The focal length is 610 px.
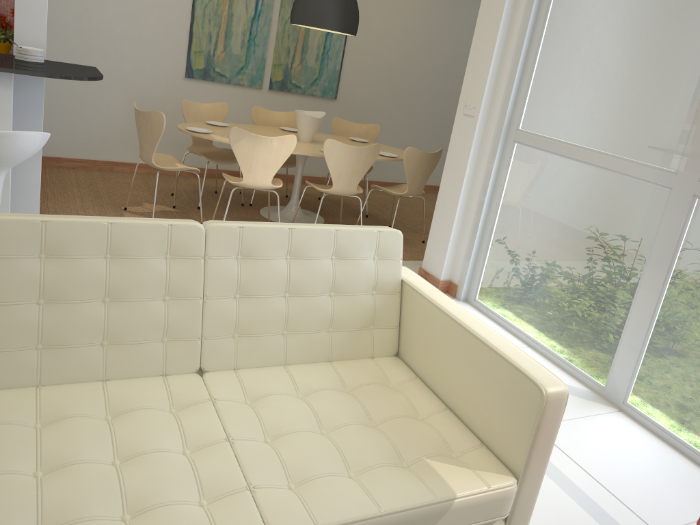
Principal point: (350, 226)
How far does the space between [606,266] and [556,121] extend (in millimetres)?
942

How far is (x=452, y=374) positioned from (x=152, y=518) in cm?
107

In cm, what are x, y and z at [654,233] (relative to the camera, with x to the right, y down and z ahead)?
(156, 3, 310)

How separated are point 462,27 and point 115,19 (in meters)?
4.02

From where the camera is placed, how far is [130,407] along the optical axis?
179 centimetres

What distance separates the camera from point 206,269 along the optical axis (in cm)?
201

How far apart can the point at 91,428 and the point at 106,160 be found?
4920 mm

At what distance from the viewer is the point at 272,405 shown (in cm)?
192

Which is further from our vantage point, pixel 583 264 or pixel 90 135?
pixel 90 135

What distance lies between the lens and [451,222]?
14.2 ft

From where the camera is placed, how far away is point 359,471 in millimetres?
1719

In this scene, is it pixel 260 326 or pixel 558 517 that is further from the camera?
pixel 558 517

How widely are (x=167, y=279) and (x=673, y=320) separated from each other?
2.44 m

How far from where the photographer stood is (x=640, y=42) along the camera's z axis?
3204 mm

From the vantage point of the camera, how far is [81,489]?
1448mm

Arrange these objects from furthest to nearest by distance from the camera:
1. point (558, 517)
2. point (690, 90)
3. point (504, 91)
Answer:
point (504, 91), point (690, 90), point (558, 517)

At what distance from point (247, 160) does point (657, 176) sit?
2.75 m

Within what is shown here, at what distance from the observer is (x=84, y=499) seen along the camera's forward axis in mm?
1424

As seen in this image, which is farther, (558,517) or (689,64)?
(689,64)

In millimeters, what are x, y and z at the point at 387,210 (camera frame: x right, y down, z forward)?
(408, -174, 6626)

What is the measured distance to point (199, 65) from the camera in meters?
6.18

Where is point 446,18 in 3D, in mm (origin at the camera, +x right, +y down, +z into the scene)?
(1158, -2515, 7293)

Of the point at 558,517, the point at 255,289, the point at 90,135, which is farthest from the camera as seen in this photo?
the point at 90,135
